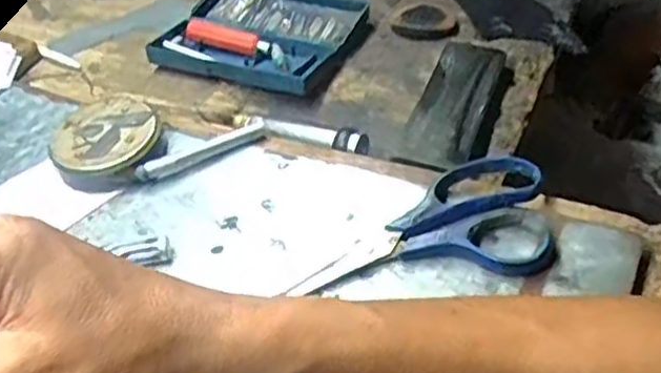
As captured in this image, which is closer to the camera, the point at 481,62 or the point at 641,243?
the point at 641,243

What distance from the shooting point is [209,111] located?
568 millimetres

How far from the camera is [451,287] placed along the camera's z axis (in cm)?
39.0

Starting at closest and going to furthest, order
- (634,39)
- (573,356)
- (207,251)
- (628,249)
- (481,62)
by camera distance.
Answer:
1. (573,356)
2. (628,249)
3. (207,251)
4. (481,62)
5. (634,39)

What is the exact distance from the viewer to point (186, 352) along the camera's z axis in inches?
9.35

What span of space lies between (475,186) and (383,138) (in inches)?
3.74

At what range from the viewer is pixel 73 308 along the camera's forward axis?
222 millimetres

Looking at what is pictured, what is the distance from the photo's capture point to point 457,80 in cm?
54.6

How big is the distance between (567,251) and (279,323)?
204 mm

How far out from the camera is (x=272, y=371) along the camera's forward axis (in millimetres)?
247

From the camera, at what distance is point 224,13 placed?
657mm

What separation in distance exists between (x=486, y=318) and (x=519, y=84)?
326 millimetres

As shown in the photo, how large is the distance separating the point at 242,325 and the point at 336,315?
35 mm

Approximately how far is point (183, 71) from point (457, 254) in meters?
0.31

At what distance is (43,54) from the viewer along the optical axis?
644 millimetres

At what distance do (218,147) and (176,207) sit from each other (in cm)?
5.6

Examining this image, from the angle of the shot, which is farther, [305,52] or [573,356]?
[305,52]

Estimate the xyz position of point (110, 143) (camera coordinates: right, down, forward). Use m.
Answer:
(-0.150, -0.029, 0.481)

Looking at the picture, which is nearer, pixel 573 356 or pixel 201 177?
pixel 573 356

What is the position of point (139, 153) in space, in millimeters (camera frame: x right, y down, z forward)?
(-127, -22, 469)

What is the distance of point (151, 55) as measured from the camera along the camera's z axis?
0.60 meters

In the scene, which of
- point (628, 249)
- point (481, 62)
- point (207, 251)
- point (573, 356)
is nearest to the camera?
point (573, 356)

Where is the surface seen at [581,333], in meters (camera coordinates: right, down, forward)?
(0.096, 0.056, 0.273)
